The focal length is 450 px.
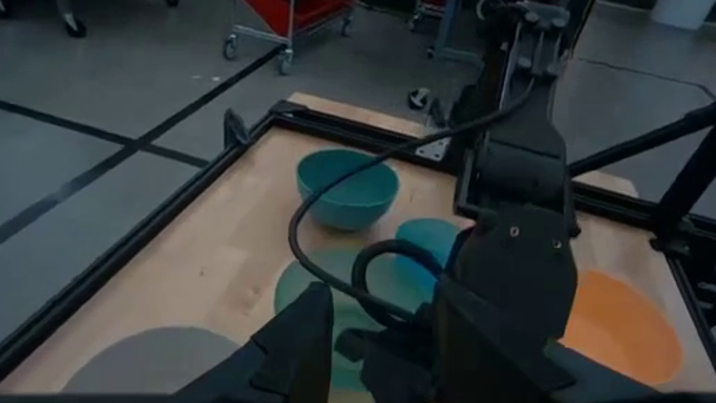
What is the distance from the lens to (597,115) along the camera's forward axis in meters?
3.076

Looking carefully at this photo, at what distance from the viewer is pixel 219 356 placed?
0.404 metres

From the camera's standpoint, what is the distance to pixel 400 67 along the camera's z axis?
10.852ft

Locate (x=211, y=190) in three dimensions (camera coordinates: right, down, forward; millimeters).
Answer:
(-225, -16, 682)

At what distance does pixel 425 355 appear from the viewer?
27.9 centimetres

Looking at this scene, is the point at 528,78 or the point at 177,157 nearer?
the point at 528,78

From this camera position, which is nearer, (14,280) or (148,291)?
(148,291)

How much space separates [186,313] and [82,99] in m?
2.260

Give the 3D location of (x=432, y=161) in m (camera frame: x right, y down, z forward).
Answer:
(0.136, -0.072, 0.829)

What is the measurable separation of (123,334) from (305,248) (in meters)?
0.243

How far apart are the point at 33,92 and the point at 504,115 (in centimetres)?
265.0

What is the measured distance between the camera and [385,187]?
0.664 m

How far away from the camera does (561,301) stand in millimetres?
242

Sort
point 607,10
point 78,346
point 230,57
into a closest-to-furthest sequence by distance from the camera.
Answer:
1. point 78,346
2. point 230,57
3. point 607,10

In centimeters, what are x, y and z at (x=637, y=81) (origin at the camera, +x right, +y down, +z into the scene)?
(231.5, -99.4, 379.8)

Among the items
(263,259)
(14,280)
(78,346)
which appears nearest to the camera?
(78,346)

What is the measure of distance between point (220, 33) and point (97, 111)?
1385mm

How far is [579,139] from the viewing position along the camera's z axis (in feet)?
9.025

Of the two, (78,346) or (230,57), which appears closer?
(78,346)

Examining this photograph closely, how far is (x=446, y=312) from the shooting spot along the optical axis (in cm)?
9.5

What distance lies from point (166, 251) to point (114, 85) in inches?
89.68

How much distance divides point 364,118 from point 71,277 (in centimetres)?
109.3

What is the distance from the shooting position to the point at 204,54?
2966mm
